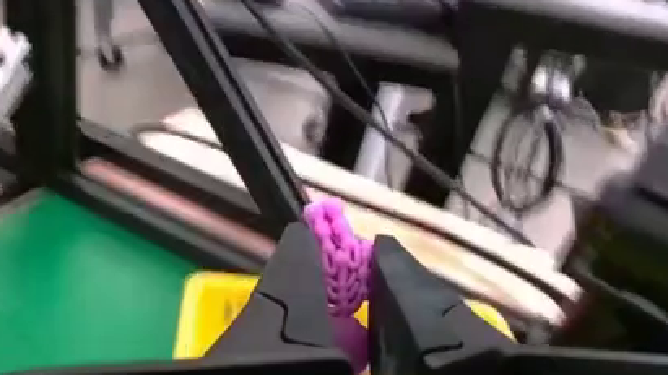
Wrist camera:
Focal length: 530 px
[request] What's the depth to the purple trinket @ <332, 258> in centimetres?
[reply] 10 centimetres
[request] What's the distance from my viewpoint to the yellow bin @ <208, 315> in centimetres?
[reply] 24 centimetres
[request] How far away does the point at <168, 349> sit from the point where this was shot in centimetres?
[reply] 27 centimetres
